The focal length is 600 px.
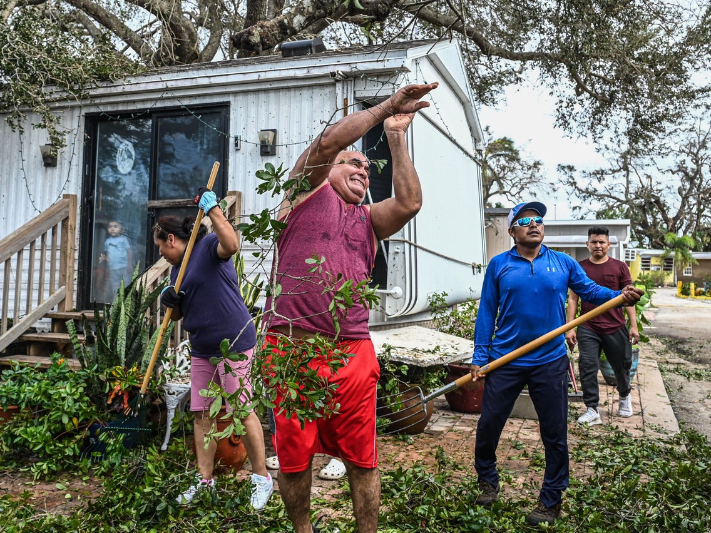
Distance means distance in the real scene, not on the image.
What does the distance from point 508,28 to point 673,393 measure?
26.9 feet

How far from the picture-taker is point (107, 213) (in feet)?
25.7

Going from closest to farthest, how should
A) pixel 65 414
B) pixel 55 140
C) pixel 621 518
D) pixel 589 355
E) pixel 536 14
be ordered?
pixel 621 518
pixel 65 414
pixel 589 355
pixel 55 140
pixel 536 14

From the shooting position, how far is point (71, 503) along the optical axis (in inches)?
157

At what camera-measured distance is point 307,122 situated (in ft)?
23.0

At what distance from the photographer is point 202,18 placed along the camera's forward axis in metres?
14.3

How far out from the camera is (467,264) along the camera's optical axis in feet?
32.0

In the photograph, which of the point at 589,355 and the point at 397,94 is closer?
the point at 397,94

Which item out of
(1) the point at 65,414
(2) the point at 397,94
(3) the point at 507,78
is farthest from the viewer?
(3) the point at 507,78

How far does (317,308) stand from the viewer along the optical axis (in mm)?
2883

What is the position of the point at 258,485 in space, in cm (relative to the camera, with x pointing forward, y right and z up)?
(390, -64, -143)

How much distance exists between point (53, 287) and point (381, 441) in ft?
14.7

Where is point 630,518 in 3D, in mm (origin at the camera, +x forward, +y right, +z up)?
(3611, 1637, -1504)

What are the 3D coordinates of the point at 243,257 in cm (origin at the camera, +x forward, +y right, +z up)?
(704, -132, 11)

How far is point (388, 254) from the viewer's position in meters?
6.86

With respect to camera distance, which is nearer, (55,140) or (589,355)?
(589,355)

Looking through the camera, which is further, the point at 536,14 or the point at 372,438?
the point at 536,14

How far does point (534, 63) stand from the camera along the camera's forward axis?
14082 millimetres

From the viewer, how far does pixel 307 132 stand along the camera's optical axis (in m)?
7.03

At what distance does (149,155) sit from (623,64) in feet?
34.4

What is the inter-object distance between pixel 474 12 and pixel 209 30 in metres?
7.03

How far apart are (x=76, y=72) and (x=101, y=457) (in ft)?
16.3

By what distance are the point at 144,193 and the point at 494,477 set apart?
18.9 feet
